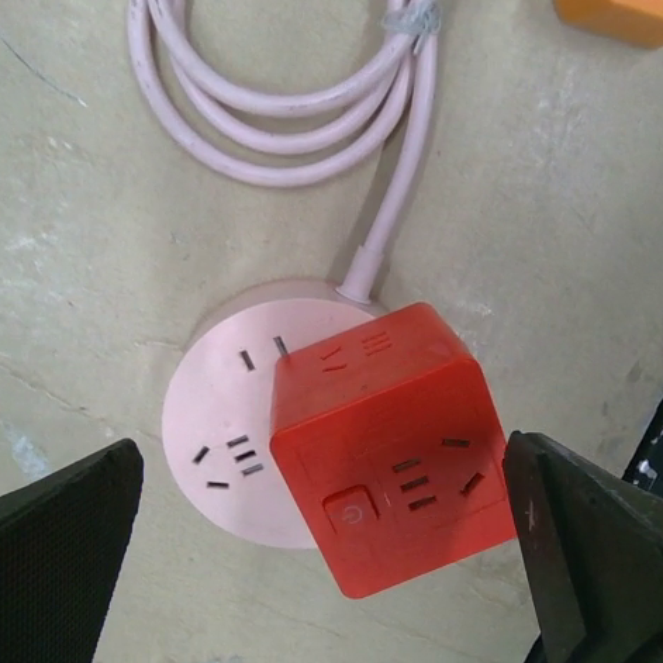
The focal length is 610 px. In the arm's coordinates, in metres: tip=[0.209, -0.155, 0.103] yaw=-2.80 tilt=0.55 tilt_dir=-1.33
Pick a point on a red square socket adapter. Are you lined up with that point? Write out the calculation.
Red square socket adapter: at (387, 449)
Where the gripper would land: (332, 426)
Offset right in the picture ≈ 0.014 m
Offset up in the picture ≈ -0.007 m
Picture right, in the arm's axes = (cos(yaw), sin(yaw)) = (cos(-2.80), sin(-2.80)) = (-0.942, -0.335)
Picture up, in the arm's axes = (-sin(yaw), cos(yaw)) = (0.335, -0.942)
Move = offset right × picture right + offset up × picture up = 0.014 × (-0.942, -0.335) + (-0.007) × (0.335, -0.942) = (-0.016, 0.002) m
Goal = tip + move = (0.209, -0.155) + (-0.016, 0.002) = (0.193, -0.153) m
Distance to move = √((-0.016)² + 0.002²) = 0.016 m
Lined up (within 0.02 m)? 0.016 < 0.02, so yes
